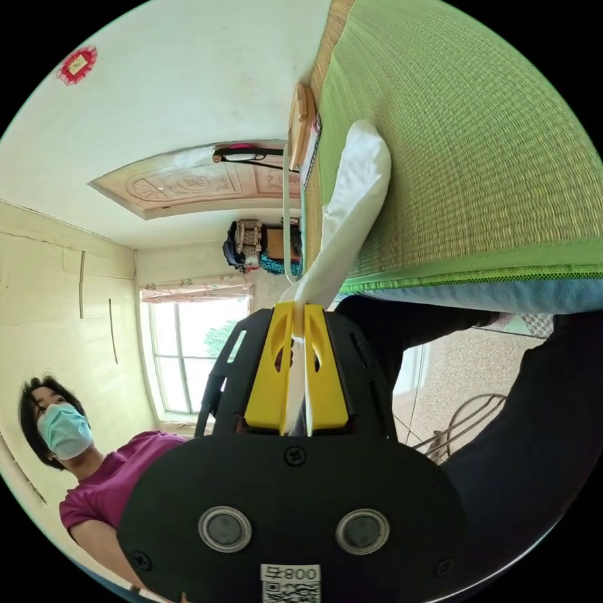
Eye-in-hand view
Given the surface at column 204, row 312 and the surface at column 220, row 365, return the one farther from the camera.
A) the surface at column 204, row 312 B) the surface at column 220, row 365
A
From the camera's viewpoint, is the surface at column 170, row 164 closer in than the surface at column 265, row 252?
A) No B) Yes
B
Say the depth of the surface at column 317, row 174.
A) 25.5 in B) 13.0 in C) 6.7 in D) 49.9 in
A
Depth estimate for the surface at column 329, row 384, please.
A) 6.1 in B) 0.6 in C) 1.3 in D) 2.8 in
D
